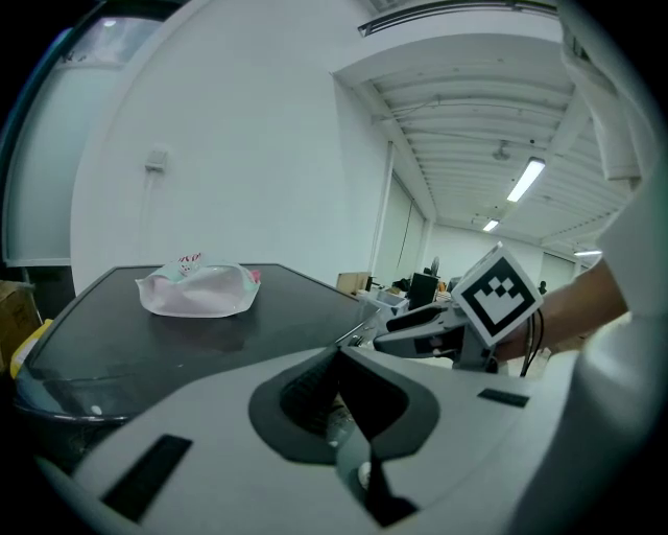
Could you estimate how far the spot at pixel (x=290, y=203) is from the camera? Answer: roughly 0.91 meters
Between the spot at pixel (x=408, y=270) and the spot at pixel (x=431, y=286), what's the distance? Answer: roughly 2.13 meters
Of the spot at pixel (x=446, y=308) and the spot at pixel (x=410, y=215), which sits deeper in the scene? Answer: the spot at pixel (x=410, y=215)
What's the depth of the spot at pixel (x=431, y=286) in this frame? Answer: roughly 2.20 meters
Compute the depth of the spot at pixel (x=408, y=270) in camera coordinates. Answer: roughly 4.22 meters
